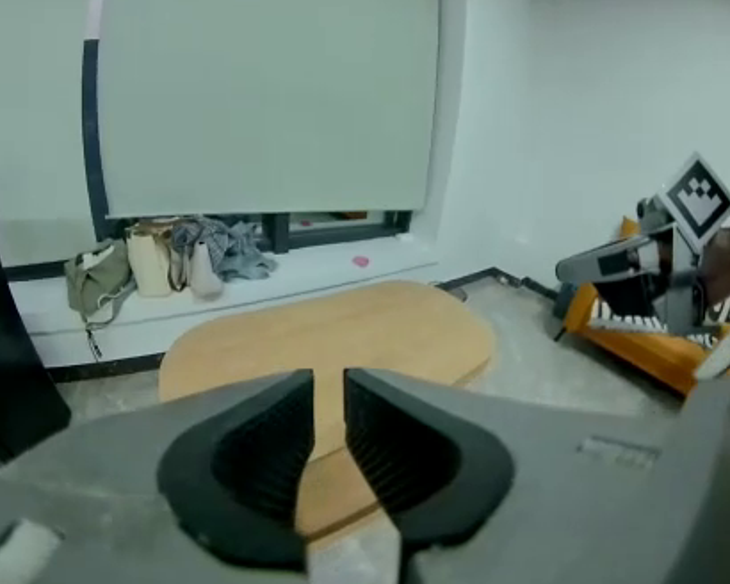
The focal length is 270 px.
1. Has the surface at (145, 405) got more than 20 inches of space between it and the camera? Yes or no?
Yes
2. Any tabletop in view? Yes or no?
Yes
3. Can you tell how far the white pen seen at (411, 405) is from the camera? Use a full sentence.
I can't find the white pen in this picture.
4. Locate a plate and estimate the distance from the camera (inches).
I can't see the plate here.
